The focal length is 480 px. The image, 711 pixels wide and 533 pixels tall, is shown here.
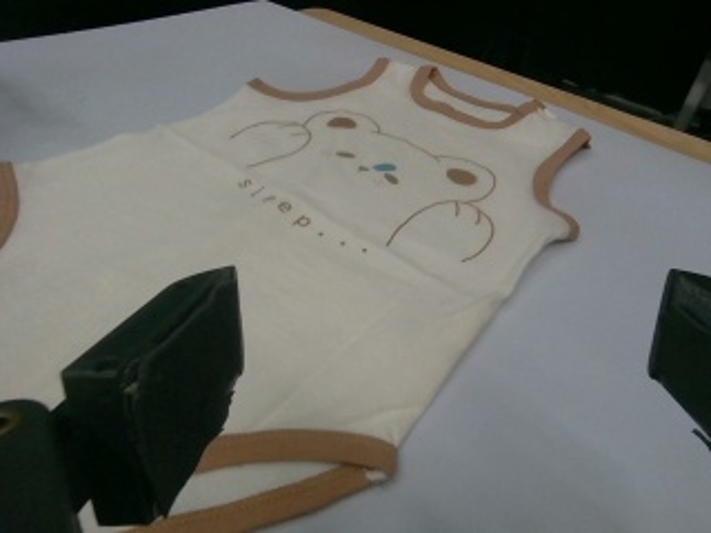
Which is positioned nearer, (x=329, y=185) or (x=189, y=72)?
(x=329, y=185)

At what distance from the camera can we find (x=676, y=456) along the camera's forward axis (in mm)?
178

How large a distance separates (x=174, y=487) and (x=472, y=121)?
1.229 feet

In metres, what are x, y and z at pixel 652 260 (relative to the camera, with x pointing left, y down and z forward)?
(-0.173, -0.003, 0.266)

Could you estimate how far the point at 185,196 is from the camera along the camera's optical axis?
11.80 inches

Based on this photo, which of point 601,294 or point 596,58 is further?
point 596,58

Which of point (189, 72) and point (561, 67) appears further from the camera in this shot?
point (561, 67)

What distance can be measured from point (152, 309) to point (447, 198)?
0.250 meters

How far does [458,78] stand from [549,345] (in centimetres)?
33.2

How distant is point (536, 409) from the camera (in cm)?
19.4

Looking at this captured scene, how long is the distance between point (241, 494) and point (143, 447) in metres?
0.118

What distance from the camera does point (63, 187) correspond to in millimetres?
303

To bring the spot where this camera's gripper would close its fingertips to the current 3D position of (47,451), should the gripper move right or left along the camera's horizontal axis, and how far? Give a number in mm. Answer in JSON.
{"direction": "left", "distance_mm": 53}

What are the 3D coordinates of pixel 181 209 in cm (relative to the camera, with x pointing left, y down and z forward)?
(10.0, -3.3, 28.9)

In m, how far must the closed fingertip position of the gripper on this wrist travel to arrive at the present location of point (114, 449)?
0.070

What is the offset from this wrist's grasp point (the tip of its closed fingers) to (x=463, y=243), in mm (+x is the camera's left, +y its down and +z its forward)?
(-43, -20, 161)

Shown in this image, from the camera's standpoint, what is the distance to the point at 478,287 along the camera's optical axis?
9.64 inches

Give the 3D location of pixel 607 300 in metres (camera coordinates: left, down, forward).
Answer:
(-0.132, 0.018, 0.242)

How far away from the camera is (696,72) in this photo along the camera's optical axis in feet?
5.616

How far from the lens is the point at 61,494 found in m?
0.052

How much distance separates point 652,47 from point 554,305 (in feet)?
6.684

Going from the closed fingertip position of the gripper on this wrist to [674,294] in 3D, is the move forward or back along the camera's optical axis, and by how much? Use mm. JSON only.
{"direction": "back", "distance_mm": 31}

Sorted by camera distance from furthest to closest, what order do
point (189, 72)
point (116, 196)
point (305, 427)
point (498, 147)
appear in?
point (189, 72)
point (498, 147)
point (116, 196)
point (305, 427)

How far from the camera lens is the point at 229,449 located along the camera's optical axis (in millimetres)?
179

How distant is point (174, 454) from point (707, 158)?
0.496 metres

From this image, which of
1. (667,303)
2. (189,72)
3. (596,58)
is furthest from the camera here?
(596,58)

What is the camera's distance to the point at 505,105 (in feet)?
1.343
